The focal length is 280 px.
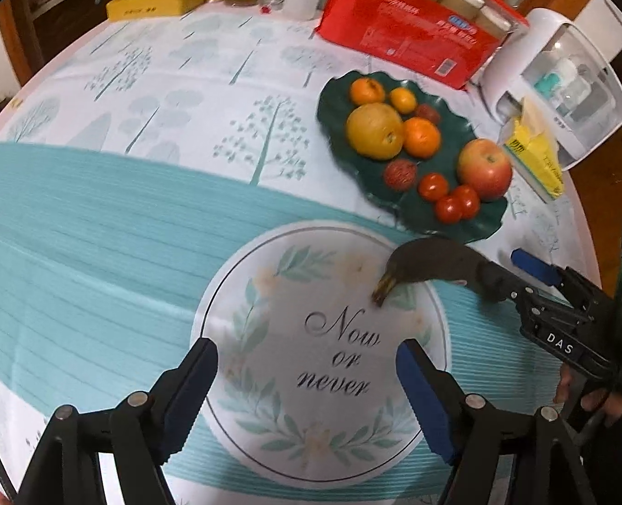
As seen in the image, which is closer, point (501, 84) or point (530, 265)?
point (530, 265)

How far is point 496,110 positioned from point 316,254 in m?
0.480

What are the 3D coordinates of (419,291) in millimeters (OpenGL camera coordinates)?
(91, -32, -224)

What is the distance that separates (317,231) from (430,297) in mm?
112

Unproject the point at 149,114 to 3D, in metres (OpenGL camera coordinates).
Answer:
(-0.162, 0.144, -0.229)

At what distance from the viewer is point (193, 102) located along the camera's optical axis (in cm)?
24.6

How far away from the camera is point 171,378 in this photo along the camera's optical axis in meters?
0.080

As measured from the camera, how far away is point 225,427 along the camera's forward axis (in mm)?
151

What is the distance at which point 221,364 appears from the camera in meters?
0.167

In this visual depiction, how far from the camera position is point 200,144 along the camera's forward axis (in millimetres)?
227

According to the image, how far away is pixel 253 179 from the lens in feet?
0.739

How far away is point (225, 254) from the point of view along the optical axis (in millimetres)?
196

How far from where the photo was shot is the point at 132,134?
0.706 ft

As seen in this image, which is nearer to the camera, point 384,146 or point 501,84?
point 384,146

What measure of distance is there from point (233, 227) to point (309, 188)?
73mm

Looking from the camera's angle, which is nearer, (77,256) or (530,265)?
(77,256)

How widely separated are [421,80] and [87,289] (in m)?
0.523

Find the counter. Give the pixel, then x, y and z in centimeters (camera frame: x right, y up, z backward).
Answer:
[76,252], at (-18.2, 0.4, -16.4)
